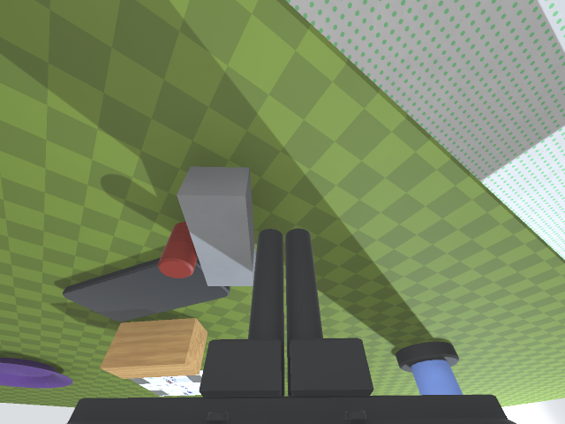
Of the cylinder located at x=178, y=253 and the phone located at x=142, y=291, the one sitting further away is the phone.
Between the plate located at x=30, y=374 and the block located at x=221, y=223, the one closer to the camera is the block.
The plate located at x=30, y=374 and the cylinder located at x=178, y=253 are 21.3 in apart.
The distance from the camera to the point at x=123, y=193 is 6.3 in.
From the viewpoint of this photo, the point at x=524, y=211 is 41.6 in away.
